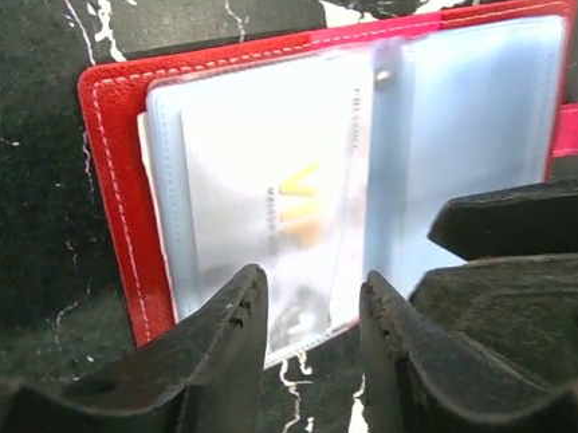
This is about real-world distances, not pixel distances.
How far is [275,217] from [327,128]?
0.095 ft

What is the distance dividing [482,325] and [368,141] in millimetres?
67

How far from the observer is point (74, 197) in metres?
0.143

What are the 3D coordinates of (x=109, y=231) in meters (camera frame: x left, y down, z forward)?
(0.046, 0.004, 0.151)

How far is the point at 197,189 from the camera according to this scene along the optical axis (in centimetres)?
14.9

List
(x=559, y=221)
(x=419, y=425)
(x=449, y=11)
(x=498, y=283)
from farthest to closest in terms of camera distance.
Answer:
(x=449, y=11), (x=559, y=221), (x=498, y=283), (x=419, y=425)

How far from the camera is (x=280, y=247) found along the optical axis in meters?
0.167

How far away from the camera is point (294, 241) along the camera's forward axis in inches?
6.65

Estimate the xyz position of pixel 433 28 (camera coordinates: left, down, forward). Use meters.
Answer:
(-0.043, -0.055, 0.167)

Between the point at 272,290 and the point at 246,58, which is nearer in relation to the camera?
the point at 246,58

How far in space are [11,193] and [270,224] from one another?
2.55 inches

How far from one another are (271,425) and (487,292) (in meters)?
0.126

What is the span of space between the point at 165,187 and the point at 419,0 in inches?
3.46

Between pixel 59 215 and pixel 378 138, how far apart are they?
8.9cm

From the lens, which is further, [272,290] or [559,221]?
[272,290]

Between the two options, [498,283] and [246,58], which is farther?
[246,58]

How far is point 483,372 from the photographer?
78 mm

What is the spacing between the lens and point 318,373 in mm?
217

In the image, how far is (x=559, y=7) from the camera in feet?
0.615

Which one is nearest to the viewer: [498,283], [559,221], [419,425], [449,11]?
[419,425]

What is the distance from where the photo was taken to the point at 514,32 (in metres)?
0.179

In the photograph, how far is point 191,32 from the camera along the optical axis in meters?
0.137

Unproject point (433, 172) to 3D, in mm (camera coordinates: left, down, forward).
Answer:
(-47, -14, 184)
